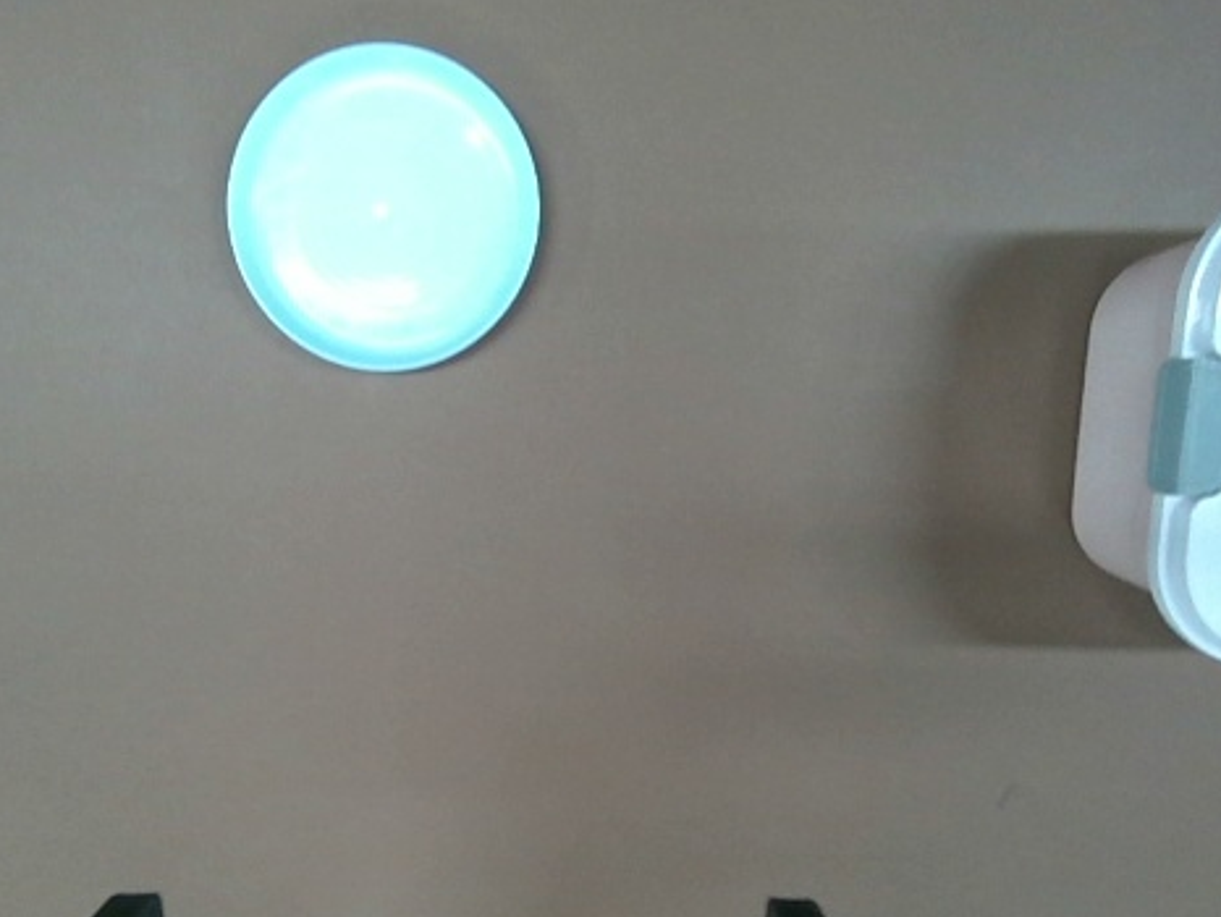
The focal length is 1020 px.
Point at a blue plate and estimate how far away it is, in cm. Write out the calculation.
Pixel: (381, 182)
Endpoints: (383, 43), (383, 370)
Size in pixels = 370 − 43 = 327 px
Real size ≈ 18.6 cm
Distance from the camera = focal length × real size / size in pixels = 1020 × 18.6 / 327 = 58.0 cm
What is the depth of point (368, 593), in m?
0.659
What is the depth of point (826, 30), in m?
0.592
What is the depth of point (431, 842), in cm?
69.0
